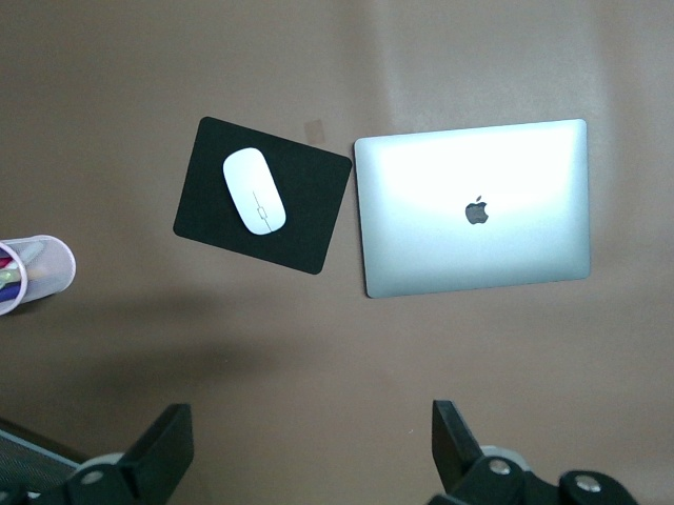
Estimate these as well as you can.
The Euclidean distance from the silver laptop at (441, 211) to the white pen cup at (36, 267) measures 20.0 inches.
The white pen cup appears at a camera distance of 19.2 inches.
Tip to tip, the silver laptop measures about 11.8 inches.
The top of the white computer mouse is 0.9 inches above the table.
